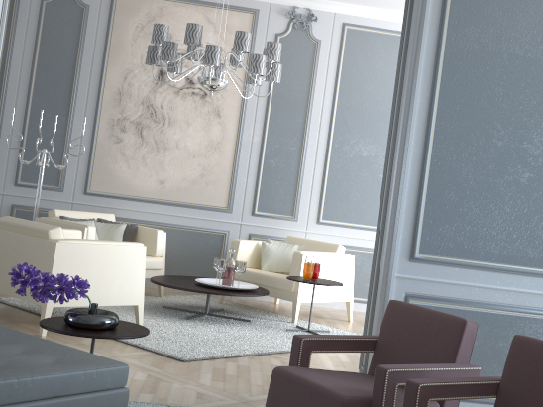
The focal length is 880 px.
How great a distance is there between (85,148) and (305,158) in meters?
1.93

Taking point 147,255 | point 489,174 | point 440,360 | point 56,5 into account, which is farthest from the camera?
point 56,5

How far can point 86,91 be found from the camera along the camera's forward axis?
308 inches

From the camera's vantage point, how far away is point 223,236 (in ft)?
25.9

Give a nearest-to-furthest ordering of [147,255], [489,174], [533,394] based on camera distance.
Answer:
[533,394] → [489,174] → [147,255]

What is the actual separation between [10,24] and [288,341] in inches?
154

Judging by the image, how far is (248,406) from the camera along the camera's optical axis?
13.5 feet

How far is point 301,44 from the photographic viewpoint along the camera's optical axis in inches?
311

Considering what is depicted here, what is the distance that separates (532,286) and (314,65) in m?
4.04

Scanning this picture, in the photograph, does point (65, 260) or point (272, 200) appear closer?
point (65, 260)

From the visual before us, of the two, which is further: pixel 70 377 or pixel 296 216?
pixel 296 216

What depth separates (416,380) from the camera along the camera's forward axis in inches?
109

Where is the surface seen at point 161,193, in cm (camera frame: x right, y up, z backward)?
(-97, 9, -787)

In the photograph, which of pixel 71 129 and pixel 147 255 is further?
pixel 71 129

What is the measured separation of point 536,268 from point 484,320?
0.37 m

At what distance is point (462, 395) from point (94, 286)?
309 centimetres

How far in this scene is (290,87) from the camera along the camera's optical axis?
311 inches

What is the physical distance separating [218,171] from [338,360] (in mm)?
2860

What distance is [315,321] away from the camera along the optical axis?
23.1ft

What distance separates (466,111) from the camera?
429 centimetres

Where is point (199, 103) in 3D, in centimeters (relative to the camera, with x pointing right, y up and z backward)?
(-63, 89, -787)

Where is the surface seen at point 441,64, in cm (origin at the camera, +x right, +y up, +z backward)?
(84, 69, -427)

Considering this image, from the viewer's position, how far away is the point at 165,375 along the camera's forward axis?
14.9 feet
